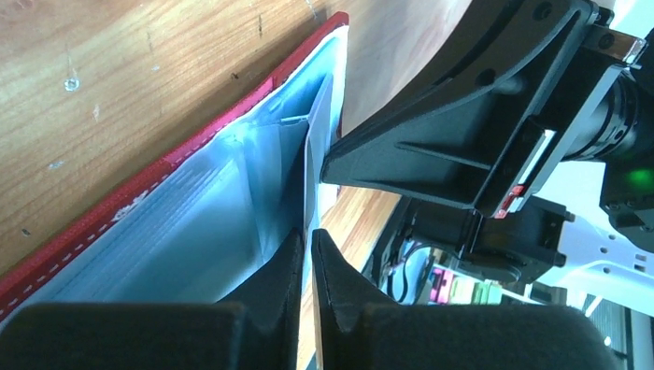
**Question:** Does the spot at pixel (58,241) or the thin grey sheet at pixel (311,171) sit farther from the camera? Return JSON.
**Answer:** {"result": "thin grey sheet at pixel (311,171)"}

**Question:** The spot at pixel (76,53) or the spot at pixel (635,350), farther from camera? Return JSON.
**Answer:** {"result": "spot at pixel (635,350)"}

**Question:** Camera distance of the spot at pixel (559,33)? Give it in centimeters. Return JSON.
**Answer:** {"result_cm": 16.6}

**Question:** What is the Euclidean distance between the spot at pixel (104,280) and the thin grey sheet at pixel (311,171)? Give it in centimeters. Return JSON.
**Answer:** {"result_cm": 9.3}

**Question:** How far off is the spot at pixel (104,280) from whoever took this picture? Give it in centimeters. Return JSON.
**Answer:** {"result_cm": 9.5}

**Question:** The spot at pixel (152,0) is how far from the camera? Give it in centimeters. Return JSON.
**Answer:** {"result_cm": 8.8}

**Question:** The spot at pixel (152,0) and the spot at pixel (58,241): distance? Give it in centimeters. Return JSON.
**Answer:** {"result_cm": 5.7}

